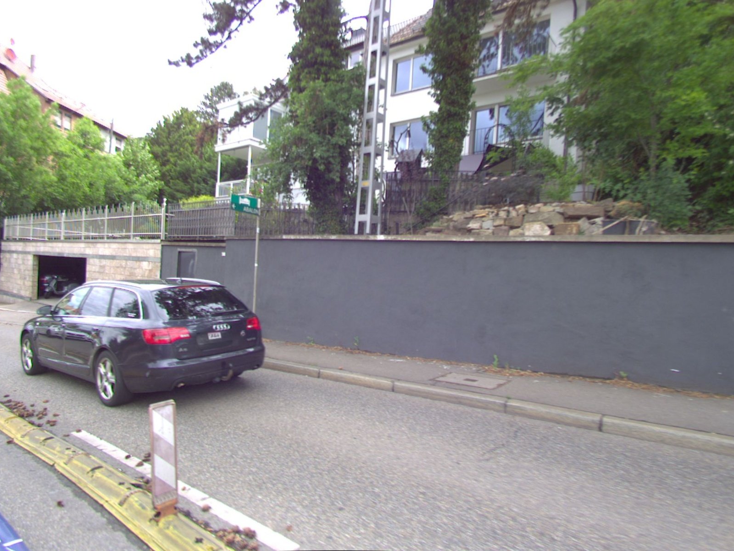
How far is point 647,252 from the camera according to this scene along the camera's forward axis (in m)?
5.53

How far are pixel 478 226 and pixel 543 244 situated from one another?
1463mm

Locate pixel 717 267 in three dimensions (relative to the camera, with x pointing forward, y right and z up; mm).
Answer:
(5138, 3736, 80)

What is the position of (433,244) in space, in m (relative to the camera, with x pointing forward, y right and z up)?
(7.19, 1.02, 0.47)

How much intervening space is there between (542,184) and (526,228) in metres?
1.03

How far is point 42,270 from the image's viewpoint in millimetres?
22698

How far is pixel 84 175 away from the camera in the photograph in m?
31.4

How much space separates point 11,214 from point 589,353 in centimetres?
3128

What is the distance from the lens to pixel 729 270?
5.11 metres

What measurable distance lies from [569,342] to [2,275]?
2902 centimetres

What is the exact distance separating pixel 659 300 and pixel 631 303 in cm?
29

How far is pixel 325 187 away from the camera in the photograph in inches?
385

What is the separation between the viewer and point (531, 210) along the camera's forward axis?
285 inches

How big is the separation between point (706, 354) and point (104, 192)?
33.4 metres

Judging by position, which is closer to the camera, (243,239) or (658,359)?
(658,359)

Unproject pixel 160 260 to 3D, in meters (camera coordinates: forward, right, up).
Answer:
(14.11, -6.54, 0.47)

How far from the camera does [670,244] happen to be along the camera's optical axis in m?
5.44

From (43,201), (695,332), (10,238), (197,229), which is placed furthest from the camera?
(43,201)

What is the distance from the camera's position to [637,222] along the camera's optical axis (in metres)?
5.89

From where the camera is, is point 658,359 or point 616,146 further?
point 616,146

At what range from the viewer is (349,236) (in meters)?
8.12

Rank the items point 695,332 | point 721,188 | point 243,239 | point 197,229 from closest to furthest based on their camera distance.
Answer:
point 695,332, point 721,188, point 243,239, point 197,229

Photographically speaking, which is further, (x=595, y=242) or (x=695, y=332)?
(x=595, y=242)
